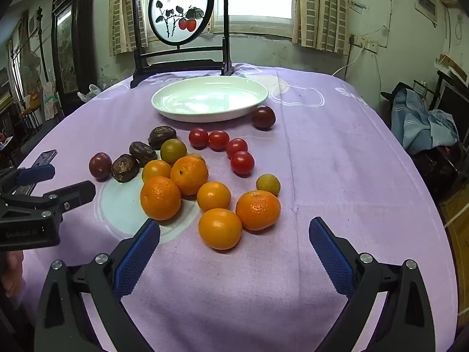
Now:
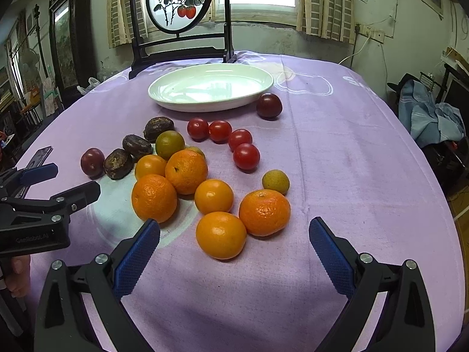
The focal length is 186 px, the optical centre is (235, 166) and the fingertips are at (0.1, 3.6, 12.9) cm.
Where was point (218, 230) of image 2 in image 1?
[218, 222]
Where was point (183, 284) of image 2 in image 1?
[186, 273]
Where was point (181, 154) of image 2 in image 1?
[185, 159]
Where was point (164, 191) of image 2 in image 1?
[171, 191]
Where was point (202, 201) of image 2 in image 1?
[204, 200]
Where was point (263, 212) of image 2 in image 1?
[256, 208]
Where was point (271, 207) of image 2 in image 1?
[263, 204]
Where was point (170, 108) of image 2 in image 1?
[172, 118]
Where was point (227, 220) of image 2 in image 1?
[226, 215]
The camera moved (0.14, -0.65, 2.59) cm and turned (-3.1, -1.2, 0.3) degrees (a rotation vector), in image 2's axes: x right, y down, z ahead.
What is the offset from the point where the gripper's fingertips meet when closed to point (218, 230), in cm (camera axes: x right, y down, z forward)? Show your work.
Match in image 1: (218, 222)
Lens distortion: small
Corrected for the turn = (218, 222) rotated by (3.1, 1.2, -0.3) degrees = (222, 211)
Parallax in y = 211 - 230 = -19 px
Pixels from centre = 211 - 166 = 45 px
Depth = (focal length * move down - pixels from centre * move ahead) / parallax = (186 * (-0.65) - 45 * 2.59) / (-19) = (-120.9 - 116.55) / (-19) = -237.45 / (-19) = 12.5 cm
Right of the camera = (x - centre x) * depth / focal length = (218 - 235) * 12.5 / 186 = -1.1 cm
Down from the camera = (y - centre y) * depth / focal length = (230 - 166) * 12.5 / 186 = 4.3 cm
From the fingertips = (right, down, depth) - fingertips = (-1.1, 4.3, 12.5) - (0.1, 3.6, 12.9) = (-1.2, 0.7, -0.4) cm
Between the fingers? yes
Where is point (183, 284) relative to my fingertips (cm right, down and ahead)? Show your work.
Match in image 1: (186, 273)
Lens distortion: too large to triangulate
Depth by eye: about 12.4 cm
Right of the camera: about -4.2 cm
Down from the camera: about 9.5 cm
From the fingertips = (right, down, depth) - fingertips = (-4.2, 9.5, 12.4) - (0.1, 3.6, 12.9) = (-4.3, 5.9, -0.5) cm
Between the fingers? no
